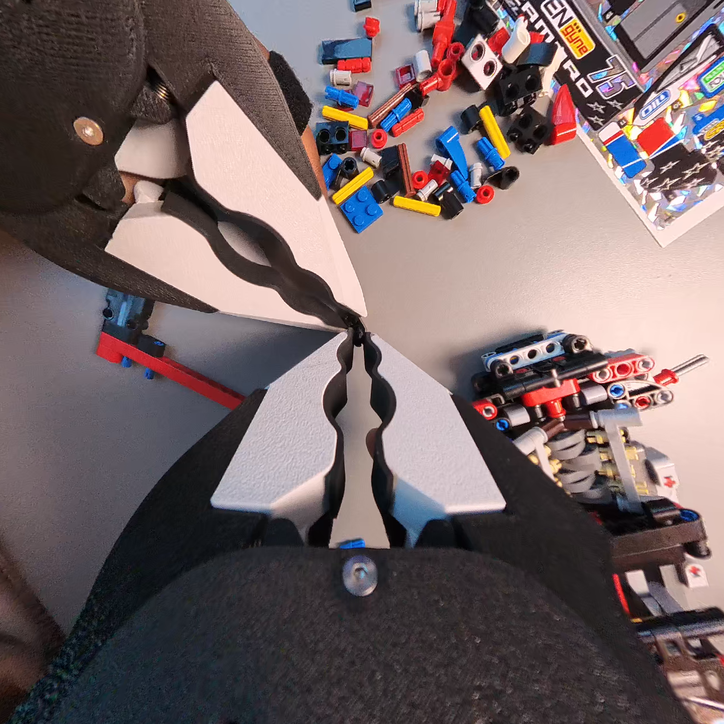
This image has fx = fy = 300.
The spot at (203, 424) or the spot at (471, 344), which one's closer? The spot at (471, 344)
Which object, the spot at (131, 11) or the spot at (502, 91), has more distance to the camera? The spot at (502, 91)
How distant is the spot at (98, 192) from the spot at (236, 282)? A rough figure will do. 0.05 m
Is it the spot at (97, 330) or the spot at (98, 192) that's closer to the camera? The spot at (98, 192)
Checking: how far is the spot at (236, 282) from my camera right now? A rough figure will do. 0.12 m
